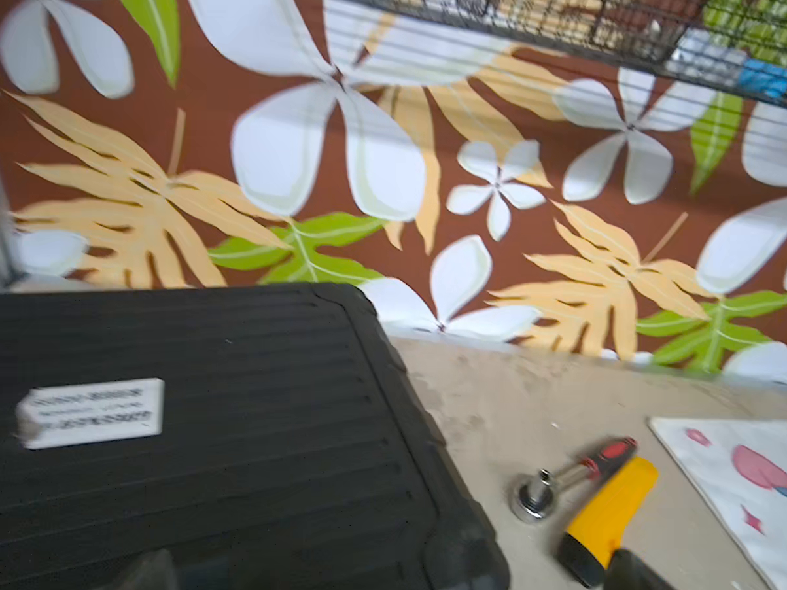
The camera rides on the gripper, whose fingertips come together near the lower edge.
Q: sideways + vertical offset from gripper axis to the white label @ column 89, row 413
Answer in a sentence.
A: It's 6.3 inches to the left and 2.2 inches down in the gripper's frame.
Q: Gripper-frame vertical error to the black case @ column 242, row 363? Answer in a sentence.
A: For the arm to point straight at the black case @ column 242, row 363, its up/down shift in the tool frame is 2.4 inches down.
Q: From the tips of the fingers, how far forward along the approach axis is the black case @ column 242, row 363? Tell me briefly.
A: Still 7.2 inches.
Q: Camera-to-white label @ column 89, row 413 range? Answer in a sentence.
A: That's 9.3 inches.
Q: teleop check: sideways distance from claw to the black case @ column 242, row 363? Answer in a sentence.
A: I'd say 3.8 inches to the left.
